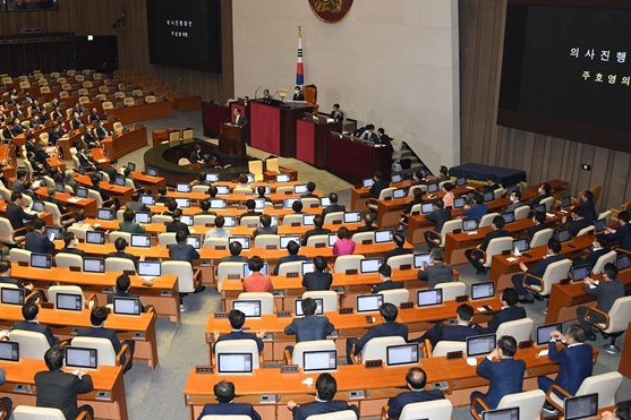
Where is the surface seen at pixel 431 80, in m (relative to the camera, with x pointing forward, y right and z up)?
(17.66, 3.19, 3.57)

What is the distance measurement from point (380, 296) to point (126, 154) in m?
14.8

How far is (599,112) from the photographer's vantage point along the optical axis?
45.8 ft

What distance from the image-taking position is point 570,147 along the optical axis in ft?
50.1

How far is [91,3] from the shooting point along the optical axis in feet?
105

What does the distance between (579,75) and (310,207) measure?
21.8 ft

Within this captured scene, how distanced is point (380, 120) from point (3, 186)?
10.8 metres

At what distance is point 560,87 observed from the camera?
48.1ft

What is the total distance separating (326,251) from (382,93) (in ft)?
31.8

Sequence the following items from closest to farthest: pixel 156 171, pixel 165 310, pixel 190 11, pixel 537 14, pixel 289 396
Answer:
pixel 289 396, pixel 165 310, pixel 537 14, pixel 156 171, pixel 190 11

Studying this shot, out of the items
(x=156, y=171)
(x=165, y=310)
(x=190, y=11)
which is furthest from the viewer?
(x=190, y=11)

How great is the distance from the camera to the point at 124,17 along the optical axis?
31579 mm

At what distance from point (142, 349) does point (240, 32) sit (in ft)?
59.1

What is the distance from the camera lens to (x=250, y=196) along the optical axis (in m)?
14.6

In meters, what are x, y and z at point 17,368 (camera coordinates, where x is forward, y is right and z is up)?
(7.23, -3.40, -1.81)

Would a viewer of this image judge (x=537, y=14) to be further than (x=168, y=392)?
Yes

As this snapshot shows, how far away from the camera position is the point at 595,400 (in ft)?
21.1

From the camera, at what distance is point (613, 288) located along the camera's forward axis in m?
9.04

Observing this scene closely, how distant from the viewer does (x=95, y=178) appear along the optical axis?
1505 centimetres

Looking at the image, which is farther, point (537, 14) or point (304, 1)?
point (304, 1)

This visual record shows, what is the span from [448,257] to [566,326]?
103 inches

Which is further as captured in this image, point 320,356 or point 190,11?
point 190,11

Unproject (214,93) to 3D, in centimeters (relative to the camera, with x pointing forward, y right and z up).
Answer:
(2745, -437, 505)
